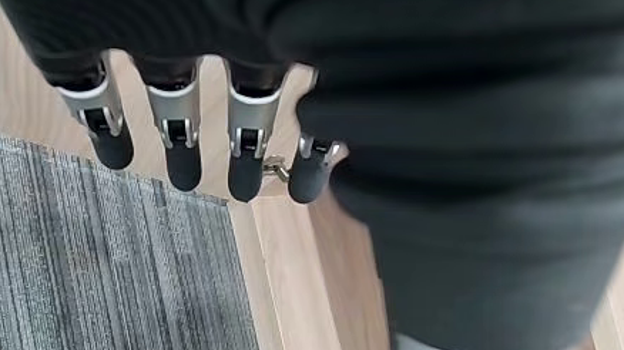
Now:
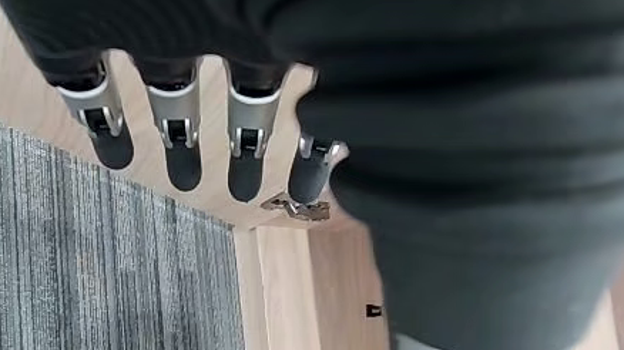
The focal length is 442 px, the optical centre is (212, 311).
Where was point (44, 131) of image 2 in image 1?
[14, 127]
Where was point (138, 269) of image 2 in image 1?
[133, 258]
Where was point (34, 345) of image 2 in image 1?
[36, 347]
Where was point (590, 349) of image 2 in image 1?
[619, 278]
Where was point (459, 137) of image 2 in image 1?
on the gripper
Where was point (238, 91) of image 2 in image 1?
on the gripper
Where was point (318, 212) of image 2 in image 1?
hidden
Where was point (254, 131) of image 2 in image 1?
on the gripper
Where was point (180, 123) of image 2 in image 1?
on the gripper
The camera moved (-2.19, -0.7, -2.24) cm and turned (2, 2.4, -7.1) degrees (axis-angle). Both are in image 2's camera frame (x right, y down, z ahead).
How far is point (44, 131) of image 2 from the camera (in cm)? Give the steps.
Match in image 1: (14, 127)
Lens distortion: small
Without the rotation = (14, 127) rotated by (-2, -2.4, 7.1) degrees = (18, 117)
Shift in x = 18 - 44 = -26 px
Pixels from centre = 18 - 212 = -194 px
Depth = (focal length * move right - pixels from centre * move ahead) / shift = (442 * (-2.19) - (-194) * (-2.24)) / (-26) = (-967.98 - 434.56) / (-26) = -1402.54 / (-26) = 53.9 cm
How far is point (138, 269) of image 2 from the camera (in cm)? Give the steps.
Match in image 1: (133, 258)
Lens distortion: small
Without the rotation = (133, 258) rotated by (-2, -2.4, 7.1) degrees = (120, 263)
Shift in x = 120 - 138 = -18 px
Pixels from centre = 120 - 212 = -92 px
Depth = (focal length * move right - pixels from centre * move ahead) / shift = (442 * (-2.19) - (-92) * (-2.24)) / (-18) = (-967.98 - 206.08) / (-18) = -1174.06 / (-18) = 65.2 cm
